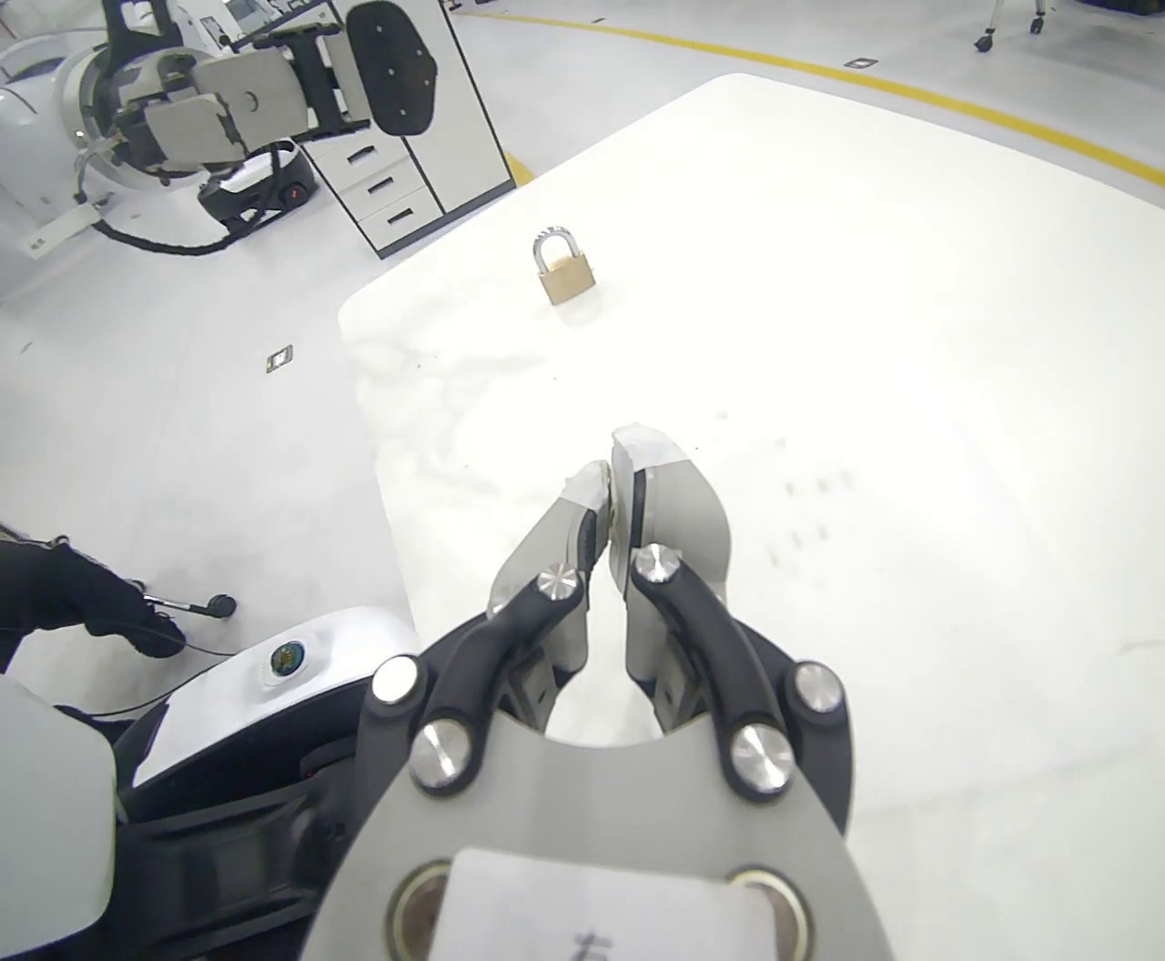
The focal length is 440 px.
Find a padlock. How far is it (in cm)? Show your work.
Location: (568, 275)
Endpoints: (539, 273), (581, 252)
Span in pixels = √((581 − 539)² + (273 − 252)²) = 47 px
Actual span ≈ 4.1 cm
Depth = focal length × actual span ÷ span in pixels = 440 × 4.1 ÷ 47 = 38.4 cm
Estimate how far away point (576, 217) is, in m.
0.468
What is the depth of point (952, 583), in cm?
19.5
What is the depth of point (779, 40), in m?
2.490
